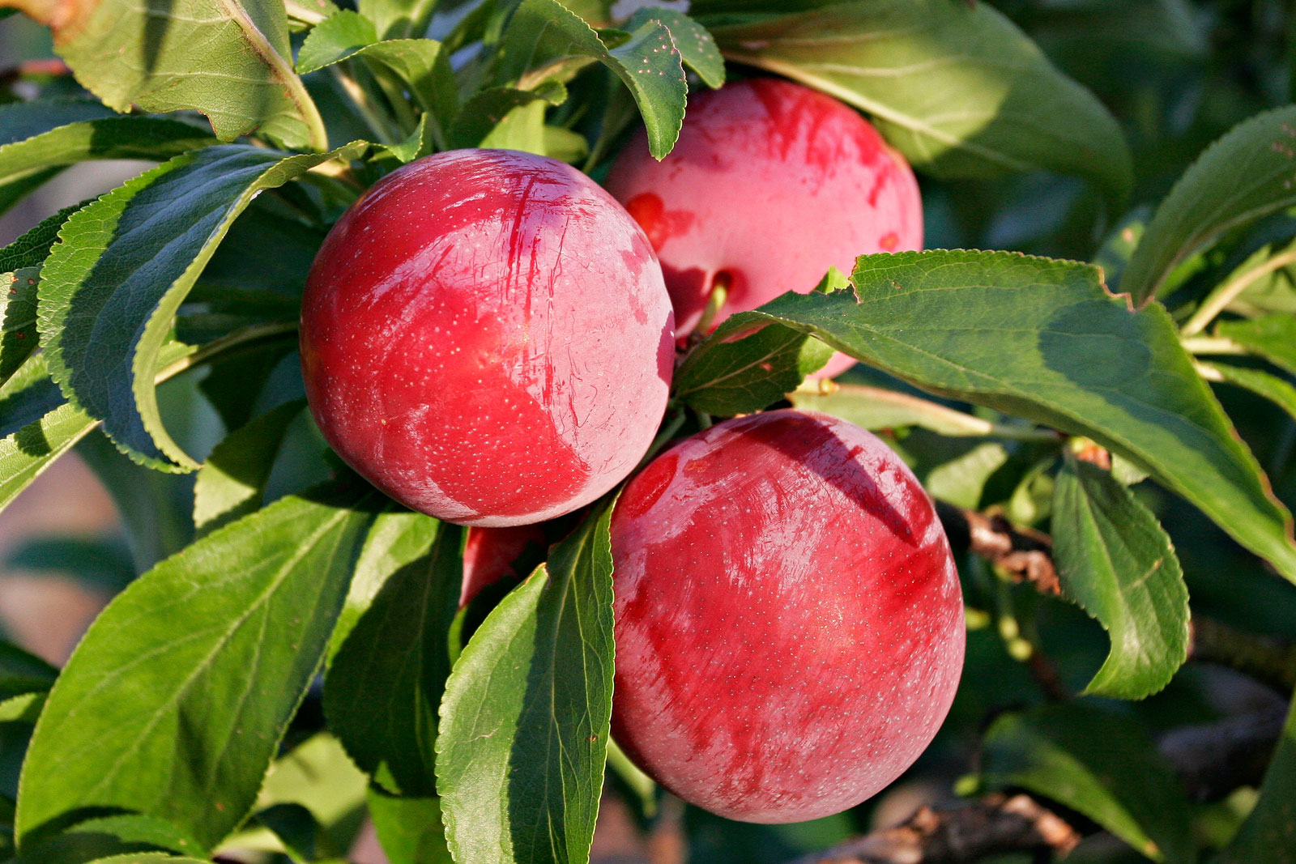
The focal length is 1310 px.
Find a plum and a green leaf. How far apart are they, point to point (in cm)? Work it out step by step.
Plum: at (779, 615), depth ≈ 17.1 cm
Green leaf: at (196, 674), depth ≈ 19.5 cm
Offset across the image ≈ 8.5 cm
Depth offset = 19.5 - 17.1 = 2.4 cm
Distance = sqrt(offset across the image^2 + depth offset^2) = sqrt(8.5^2 + 2.4^2) = 8.8 cm
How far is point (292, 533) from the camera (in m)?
0.199
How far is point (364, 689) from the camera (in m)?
0.199
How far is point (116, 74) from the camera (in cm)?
15.7
